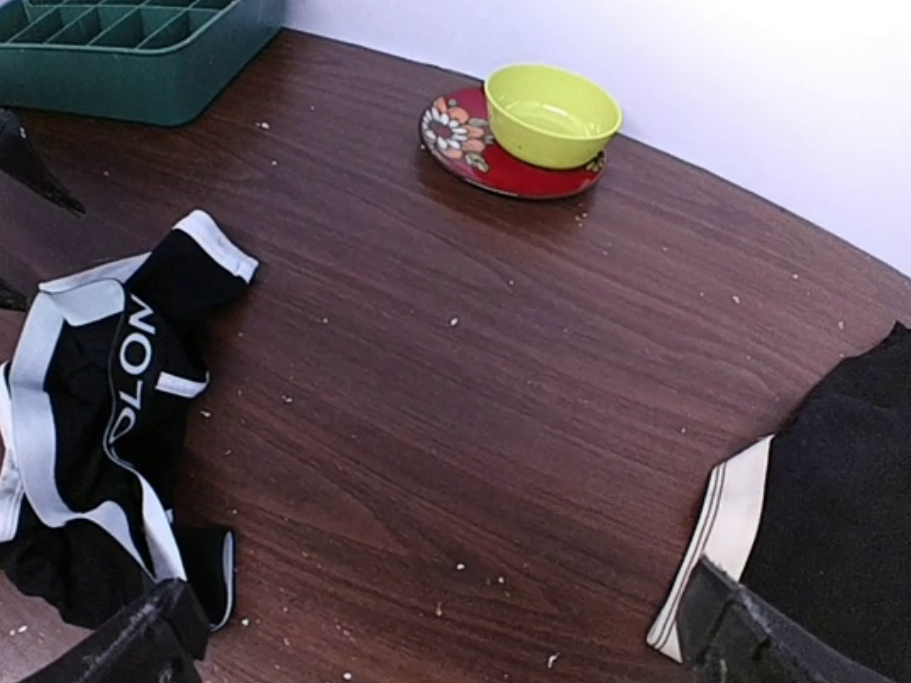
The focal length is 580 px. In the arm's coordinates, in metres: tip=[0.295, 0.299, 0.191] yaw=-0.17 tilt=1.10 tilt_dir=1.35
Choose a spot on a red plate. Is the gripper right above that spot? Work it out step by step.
Red plate: pixel (469, 143)
Spot straight below the gripper: (405, 673)
Error right in the image: about 0.042 m
Error up in the image: about 0.386 m
Image right, in the arm's axes = (cos(yaw), sin(yaw)) = (cos(-0.17), sin(-0.17)) = (0.986, -0.169)
Image up, in the arm's axes = (-sin(yaw), cos(yaw)) = (0.169, 0.986)
Move = error right * image right + error up * image up = 0.042 * (0.986, -0.169) + 0.386 * (0.169, 0.986) = (0.107, 0.373) m
Goal = tip + move = (0.295, 0.299) + (0.107, 0.373) = (0.402, 0.672) m
Length of the move = sqrt(0.107^2 + 0.373^2) = 0.388 m
Lined up (within 0.02 m)? 0.388 >= 0.02, so no
